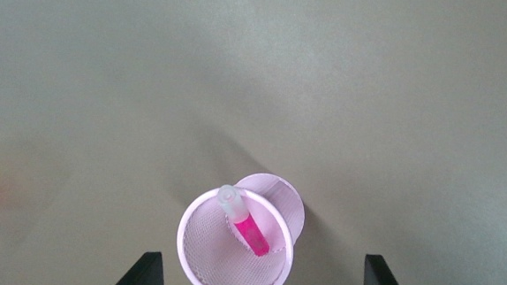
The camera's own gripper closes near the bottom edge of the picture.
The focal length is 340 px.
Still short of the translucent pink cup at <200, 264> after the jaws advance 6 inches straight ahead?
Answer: nope
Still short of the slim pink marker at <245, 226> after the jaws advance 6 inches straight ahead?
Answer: nope
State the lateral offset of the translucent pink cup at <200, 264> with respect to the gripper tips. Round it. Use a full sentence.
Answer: In the left-right direction, the translucent pink cup at <200, 264> is displaced from the claw by 2 inches to the left.
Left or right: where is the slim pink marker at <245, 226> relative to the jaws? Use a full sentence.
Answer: The side of the gripper that the slim pink marker at <245, 226> is on is the left.
